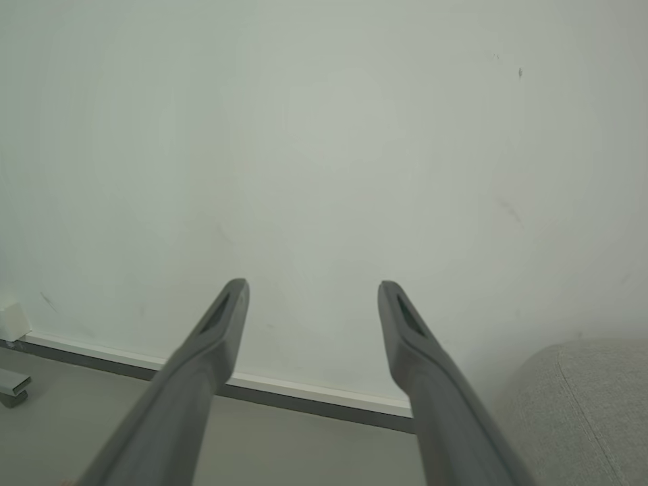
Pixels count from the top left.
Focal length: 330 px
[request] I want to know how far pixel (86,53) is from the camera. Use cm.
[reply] 49.0
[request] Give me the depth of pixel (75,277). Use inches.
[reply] 26.0
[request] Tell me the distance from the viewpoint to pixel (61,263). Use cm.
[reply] 65.7
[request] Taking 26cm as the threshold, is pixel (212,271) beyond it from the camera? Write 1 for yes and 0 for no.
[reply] 1
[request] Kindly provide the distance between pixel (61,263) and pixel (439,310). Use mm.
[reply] 738
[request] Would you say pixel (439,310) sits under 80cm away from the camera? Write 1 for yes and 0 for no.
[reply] 1
